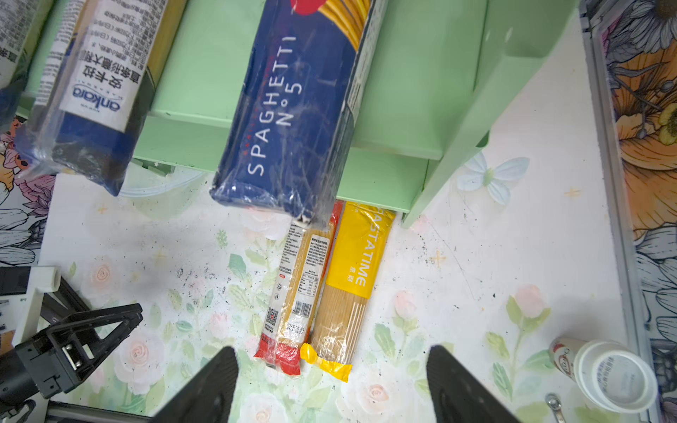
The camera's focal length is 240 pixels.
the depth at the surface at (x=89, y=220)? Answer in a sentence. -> Seen from the camera, the surface at (x=89, y=220) lies at a depth of 0.526 m.
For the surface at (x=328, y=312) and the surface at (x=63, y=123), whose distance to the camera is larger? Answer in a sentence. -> From the camera's viewpoint, the farther of the surface at (x=328, y=312) and the surface at (x=63, y=123) is the surface at (x=328, y=312).
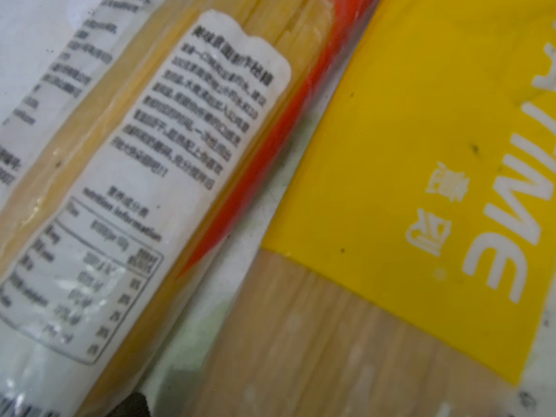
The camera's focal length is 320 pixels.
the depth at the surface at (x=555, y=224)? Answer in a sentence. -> Seen from the camera, the surface at (x=555, y=224) lies at a depth of 0.074 m.
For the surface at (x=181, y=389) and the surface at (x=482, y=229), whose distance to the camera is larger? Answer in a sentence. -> From the camera's viewpoint, the farther of the surface at (x=181, y=389) and the surface at (x=482, y=229) is the surface at (x=181, y=389).
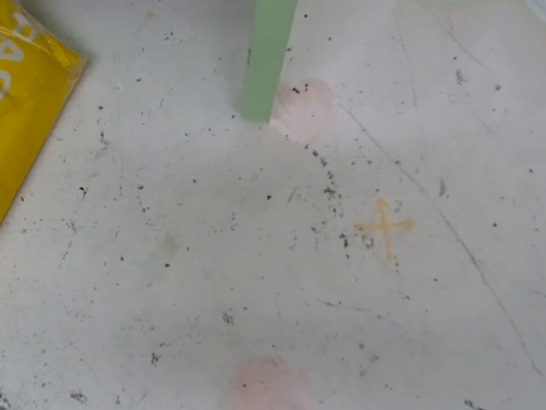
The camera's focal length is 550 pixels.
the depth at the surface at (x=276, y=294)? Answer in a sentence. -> Seen from the camera, the surface at (x=276, y=294) lies at a depth of 0.242 m.
